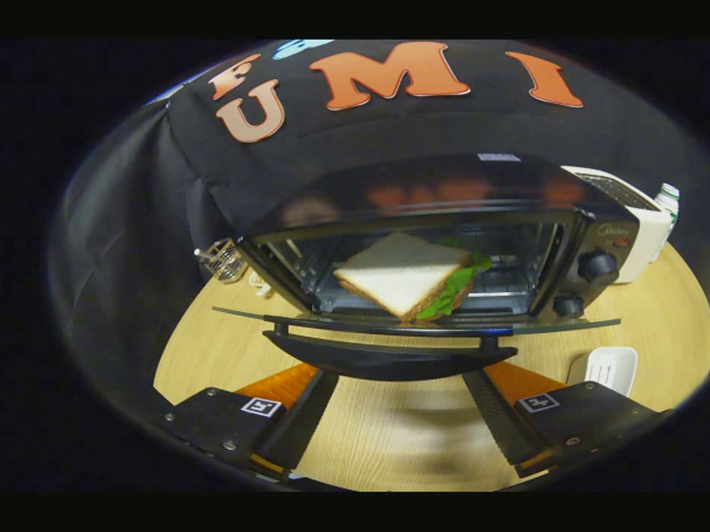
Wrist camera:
Question: How far does the camera sit from the spot at pixel <602, 298> in metres?
Answer: 0.190

Question: How far away from the viewer does the sandwich at <404, 275> sit in metres?
Answer: 0.258

Question: ok so the spot at pixel <367, 386> and the spot at pixel <296, 149>, which one is further away from the camera in this shot
Answer: spot at pixel <296, 149>

Question: distance the spot at pixel <426, 108> and the sandwich at <404, 275>
Measure in metres.
Answer: 0.451

Question: Distance of the spot at pixel <435, 454> relative to the spot at pixel <296, 149> in metres?
Answer: 0.807

Question: State how much farther from the camera the spot at pixel <385, 148> is than the spot at pixel <426, 108>. Measure in metres.
Answer: 0.123

Question: i need the depth for the spot at pixel <435, 454>
Measure in metres.
Answer: 0.169

